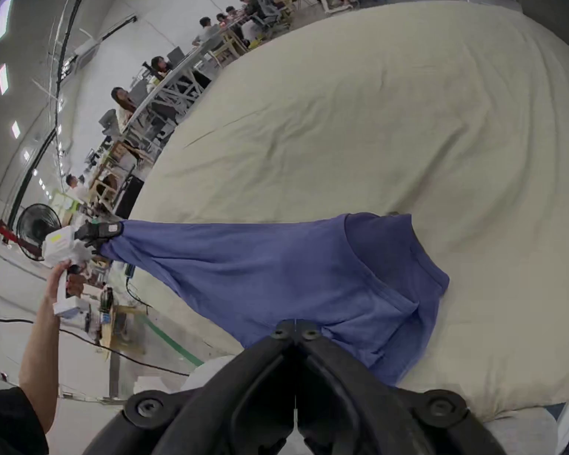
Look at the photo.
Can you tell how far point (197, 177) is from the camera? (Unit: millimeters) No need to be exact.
545
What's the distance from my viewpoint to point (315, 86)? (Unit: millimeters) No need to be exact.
439
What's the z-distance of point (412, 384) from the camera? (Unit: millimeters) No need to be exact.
146
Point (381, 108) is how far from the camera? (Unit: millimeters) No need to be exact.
304
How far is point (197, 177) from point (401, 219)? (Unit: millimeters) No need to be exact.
515
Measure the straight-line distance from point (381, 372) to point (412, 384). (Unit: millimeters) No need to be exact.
44
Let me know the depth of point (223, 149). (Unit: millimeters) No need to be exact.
528
